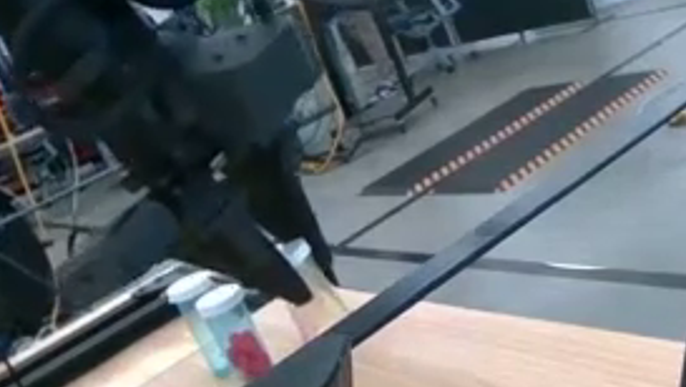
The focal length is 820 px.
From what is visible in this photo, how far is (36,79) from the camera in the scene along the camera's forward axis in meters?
0.37

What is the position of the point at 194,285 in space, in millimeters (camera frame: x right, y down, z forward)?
(-98, 63, 567)

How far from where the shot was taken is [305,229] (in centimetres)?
44.3

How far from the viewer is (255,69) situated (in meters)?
0.37

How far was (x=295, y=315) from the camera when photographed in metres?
0.54

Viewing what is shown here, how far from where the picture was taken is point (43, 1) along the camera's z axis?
360 millimetres

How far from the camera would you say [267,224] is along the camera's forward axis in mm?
437

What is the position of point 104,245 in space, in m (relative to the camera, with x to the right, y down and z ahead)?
(-0.096, 0.022, 0.348)

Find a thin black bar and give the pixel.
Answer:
[561,187]

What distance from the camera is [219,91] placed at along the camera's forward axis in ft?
1.22

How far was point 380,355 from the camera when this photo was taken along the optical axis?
1.495ft
